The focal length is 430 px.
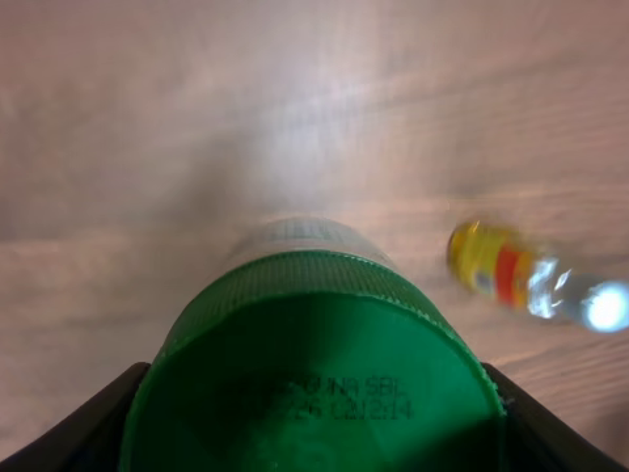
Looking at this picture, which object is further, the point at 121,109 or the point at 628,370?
the point at 628,370

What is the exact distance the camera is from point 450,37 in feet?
1.187

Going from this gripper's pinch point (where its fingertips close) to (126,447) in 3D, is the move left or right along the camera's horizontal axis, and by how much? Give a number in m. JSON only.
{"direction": "left", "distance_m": 0.027}

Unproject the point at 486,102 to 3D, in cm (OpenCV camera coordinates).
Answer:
(15.2, -11.7, 37.5)

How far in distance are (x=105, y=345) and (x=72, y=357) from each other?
3.0 cm

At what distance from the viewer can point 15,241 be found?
0.343 metres

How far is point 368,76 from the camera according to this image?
1.177 feet

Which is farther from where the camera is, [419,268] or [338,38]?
[419,268]

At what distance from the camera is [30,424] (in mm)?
368

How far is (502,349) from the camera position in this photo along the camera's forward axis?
416 mm

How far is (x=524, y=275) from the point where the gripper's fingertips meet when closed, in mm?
236

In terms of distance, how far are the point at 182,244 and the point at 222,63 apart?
15.2 centimetres

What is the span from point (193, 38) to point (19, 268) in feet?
0.774

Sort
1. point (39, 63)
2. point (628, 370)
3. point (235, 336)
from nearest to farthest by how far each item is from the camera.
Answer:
point (235, 336) → point (39, 63) → point (628, 370)

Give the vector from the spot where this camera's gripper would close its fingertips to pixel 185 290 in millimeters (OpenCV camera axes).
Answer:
(-110, 13, 272)

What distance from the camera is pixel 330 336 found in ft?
0.226

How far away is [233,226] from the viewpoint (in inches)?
14.33

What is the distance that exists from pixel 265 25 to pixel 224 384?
1.100ft

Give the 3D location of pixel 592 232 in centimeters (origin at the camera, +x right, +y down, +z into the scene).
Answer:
(26.8, -0.3, 40.8)

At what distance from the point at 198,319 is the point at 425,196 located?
33.4cm

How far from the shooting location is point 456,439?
2.91 inches

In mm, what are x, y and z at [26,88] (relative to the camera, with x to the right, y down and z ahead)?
(-224, -115, 327)

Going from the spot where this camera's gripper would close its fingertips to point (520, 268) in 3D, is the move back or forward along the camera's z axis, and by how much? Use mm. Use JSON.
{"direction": "forward", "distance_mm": 196}

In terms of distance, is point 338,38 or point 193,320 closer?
point 193,320

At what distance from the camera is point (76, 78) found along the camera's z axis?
33.0 cm

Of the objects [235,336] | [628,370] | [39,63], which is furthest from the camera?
[628,370]

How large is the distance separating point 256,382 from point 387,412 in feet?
0.075
